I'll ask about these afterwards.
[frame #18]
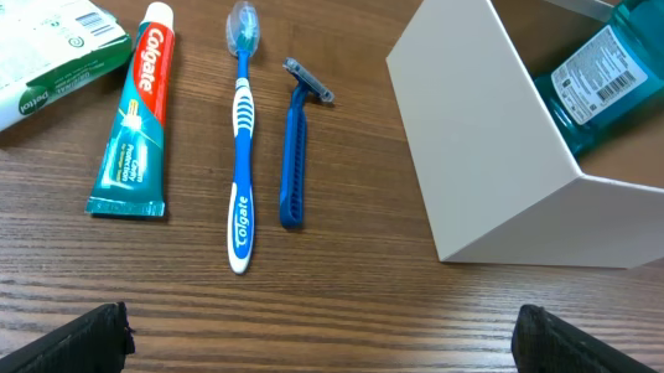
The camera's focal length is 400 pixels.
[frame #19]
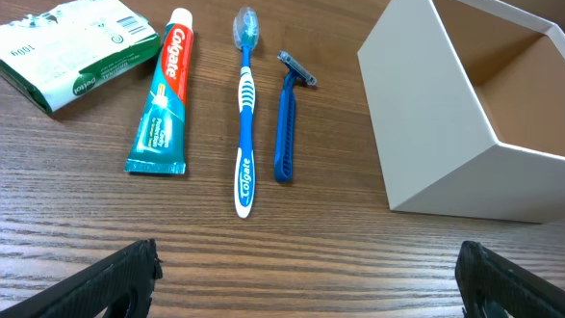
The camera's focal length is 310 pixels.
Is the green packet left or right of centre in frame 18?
left
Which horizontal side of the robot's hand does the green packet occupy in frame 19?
left
